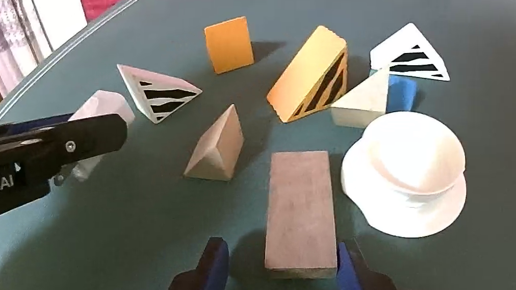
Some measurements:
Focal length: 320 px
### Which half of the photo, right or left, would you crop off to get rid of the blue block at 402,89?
right

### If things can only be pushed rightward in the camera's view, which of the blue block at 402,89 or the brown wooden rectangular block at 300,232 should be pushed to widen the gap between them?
the blue block

